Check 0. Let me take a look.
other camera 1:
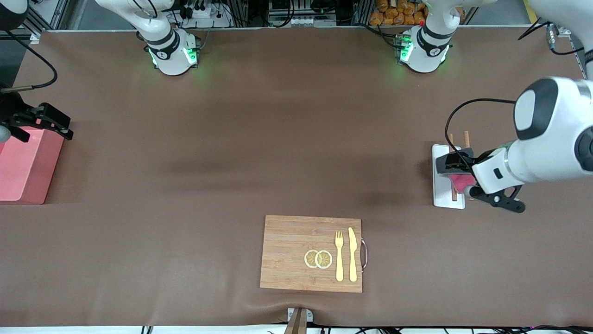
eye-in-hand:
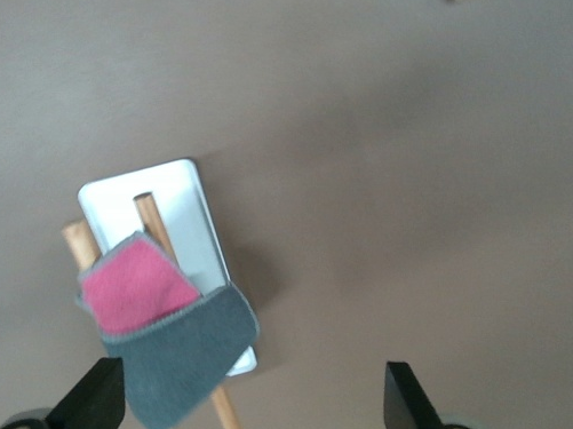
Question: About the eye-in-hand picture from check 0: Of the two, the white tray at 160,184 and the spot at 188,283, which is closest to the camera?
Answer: the spot at 188,283

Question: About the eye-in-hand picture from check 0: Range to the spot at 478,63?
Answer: 40 cm

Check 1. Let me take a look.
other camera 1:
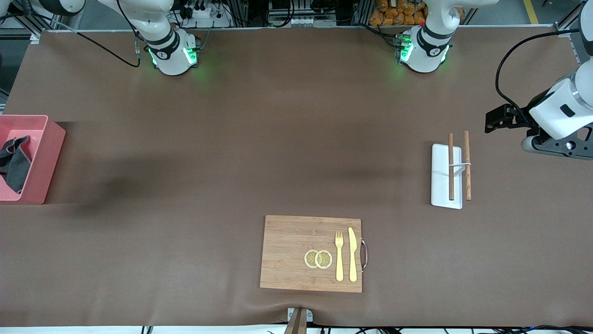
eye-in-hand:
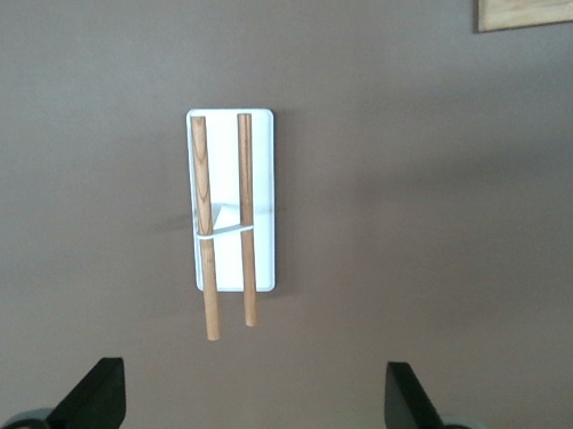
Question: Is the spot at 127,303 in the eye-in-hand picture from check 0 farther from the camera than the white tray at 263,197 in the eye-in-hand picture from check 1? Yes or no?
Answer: no

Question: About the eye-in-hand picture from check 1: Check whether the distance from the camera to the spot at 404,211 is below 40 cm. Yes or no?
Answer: no

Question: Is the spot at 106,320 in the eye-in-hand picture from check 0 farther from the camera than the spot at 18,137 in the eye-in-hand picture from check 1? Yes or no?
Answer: no

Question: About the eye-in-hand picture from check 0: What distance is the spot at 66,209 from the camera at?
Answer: 40 cm

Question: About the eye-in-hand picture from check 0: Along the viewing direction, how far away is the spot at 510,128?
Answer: 43 cm

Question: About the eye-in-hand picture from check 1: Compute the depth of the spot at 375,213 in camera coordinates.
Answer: 58 cm

